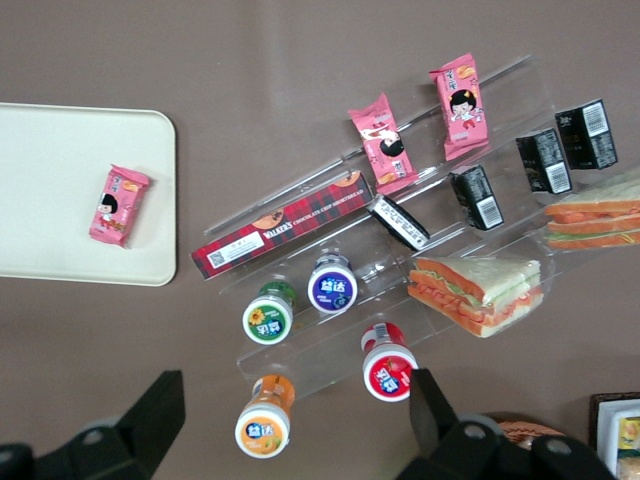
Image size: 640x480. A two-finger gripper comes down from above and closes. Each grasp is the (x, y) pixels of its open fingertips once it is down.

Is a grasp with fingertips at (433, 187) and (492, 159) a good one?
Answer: Yes

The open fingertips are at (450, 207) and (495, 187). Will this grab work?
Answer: Yes

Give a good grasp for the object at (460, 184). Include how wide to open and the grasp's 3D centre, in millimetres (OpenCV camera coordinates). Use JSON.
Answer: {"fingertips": [[449, 209], [498, 190]], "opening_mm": 62, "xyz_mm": [179, -49, 461]}

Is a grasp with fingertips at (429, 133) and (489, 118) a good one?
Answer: Yes

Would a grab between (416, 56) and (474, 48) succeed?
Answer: No

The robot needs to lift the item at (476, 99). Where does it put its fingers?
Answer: [[428, 116], [484, 103]]

